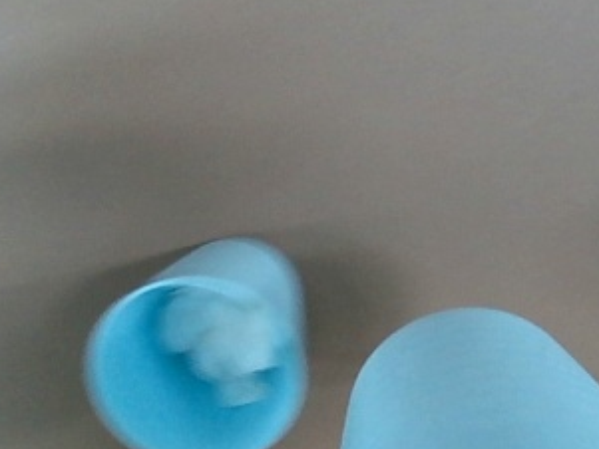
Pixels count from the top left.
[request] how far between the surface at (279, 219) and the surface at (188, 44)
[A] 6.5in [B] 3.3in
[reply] B
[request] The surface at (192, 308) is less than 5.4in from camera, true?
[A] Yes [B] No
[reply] B
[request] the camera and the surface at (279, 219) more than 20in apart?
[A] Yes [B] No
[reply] B
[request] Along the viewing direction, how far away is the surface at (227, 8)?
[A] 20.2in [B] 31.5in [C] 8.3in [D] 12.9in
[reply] D
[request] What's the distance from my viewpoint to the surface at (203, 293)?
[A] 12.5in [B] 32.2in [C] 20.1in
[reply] A
